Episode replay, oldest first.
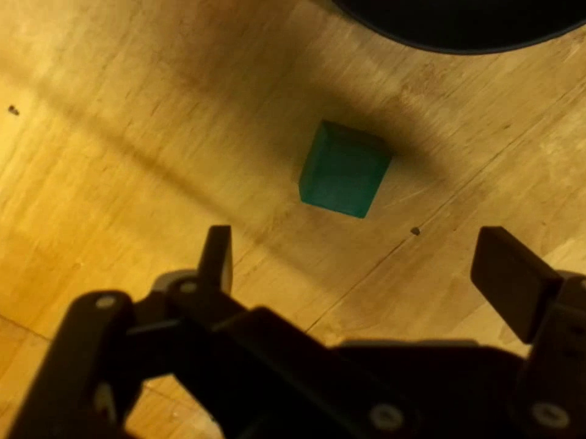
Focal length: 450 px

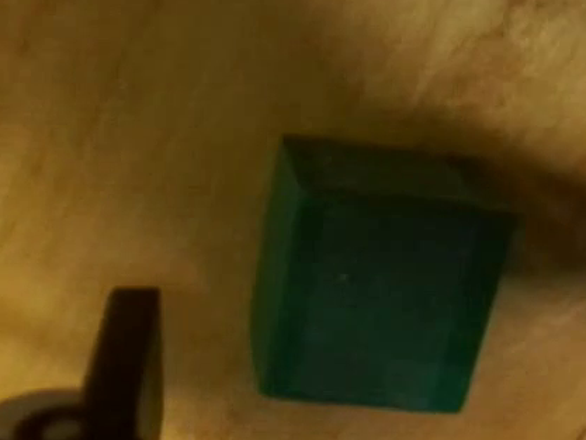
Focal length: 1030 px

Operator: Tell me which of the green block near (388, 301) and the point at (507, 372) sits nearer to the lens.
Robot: green block near (388, 301)
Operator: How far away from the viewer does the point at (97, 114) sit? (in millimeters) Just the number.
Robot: 167
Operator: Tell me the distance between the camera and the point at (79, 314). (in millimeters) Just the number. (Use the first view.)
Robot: 100
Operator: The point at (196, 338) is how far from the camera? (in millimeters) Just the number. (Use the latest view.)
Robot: 182
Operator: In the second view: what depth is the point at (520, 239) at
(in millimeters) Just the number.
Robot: 182
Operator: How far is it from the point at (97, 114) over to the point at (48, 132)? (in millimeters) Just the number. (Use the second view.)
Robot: 9
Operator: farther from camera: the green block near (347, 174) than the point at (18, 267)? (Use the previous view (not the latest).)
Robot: No
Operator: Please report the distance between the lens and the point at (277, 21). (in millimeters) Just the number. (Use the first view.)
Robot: 214
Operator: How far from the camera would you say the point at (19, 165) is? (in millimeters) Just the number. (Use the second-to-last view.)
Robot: 241
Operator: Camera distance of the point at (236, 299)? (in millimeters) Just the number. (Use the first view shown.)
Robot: 281
